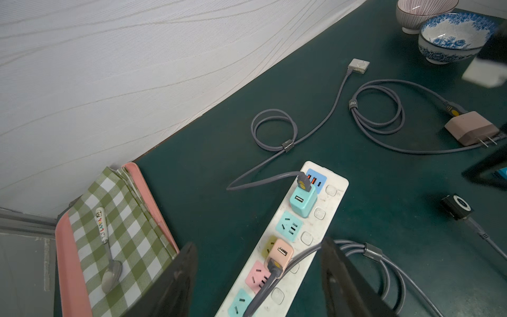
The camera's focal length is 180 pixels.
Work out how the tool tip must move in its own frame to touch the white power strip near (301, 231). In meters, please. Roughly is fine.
It's 0.08 meters right, 0.14 meters down and 0.13 meters forward in the gripper's frame.
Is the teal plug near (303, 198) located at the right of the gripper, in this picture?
Yes.
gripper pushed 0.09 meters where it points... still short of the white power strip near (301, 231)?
Yes.
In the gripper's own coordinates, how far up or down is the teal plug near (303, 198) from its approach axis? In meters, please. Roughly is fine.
The up/down move of the end effector in its own frame that lines it up with the teal plug near (303, 198) is 0.08 meters down.
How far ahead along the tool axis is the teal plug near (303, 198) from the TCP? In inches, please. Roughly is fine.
Looks like 5 inches.
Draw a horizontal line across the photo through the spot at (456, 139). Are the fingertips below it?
Yes.
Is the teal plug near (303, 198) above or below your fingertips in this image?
In the image, the teal plug near (303, 198) is above the fingertips.
